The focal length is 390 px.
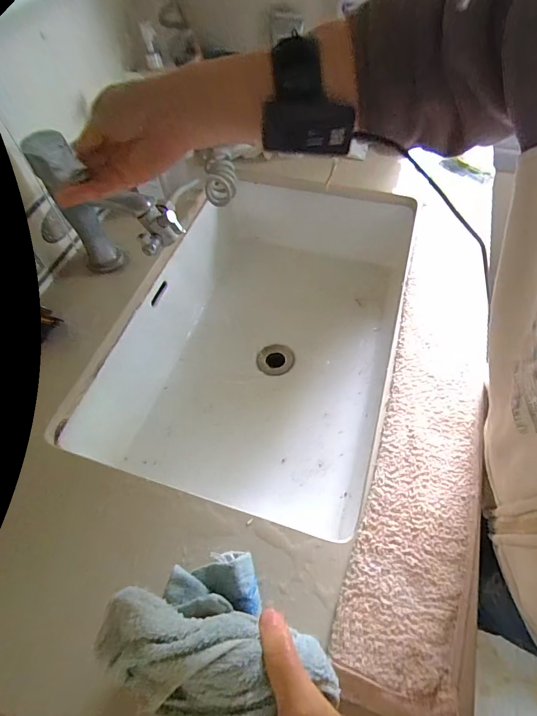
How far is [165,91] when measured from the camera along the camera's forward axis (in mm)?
304

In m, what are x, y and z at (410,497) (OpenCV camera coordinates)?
(0.130, 0.128, 0.356)

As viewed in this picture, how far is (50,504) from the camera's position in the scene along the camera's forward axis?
38.6 cm

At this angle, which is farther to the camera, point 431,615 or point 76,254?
point 76,254

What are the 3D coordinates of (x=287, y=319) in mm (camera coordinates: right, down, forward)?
(33, -67, 673)

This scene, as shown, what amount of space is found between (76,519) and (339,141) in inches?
16.13

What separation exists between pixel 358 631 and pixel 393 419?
7.32 inches

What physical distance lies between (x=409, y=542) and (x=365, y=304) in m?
0.423

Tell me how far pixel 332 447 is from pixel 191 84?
432 millimetres

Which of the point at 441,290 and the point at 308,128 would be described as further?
the point at 441,290

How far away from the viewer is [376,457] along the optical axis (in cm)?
38.2

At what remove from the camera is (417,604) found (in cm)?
31.2

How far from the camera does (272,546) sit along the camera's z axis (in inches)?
13.65

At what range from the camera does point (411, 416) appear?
0.399m

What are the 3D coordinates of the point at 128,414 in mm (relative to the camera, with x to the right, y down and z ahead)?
(-198, 80, 552)

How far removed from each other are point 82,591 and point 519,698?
1090 mm

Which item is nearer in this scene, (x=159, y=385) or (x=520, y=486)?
(x=520, y=486)

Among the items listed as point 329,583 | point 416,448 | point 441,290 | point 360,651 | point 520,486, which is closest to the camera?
point 520,486

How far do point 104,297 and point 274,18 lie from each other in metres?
0.491

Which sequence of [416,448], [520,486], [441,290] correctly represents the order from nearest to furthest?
[520,486] < [416,448] < [441,290]

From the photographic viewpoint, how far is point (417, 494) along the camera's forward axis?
357mm

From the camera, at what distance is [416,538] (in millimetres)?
337

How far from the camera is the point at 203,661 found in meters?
0.225
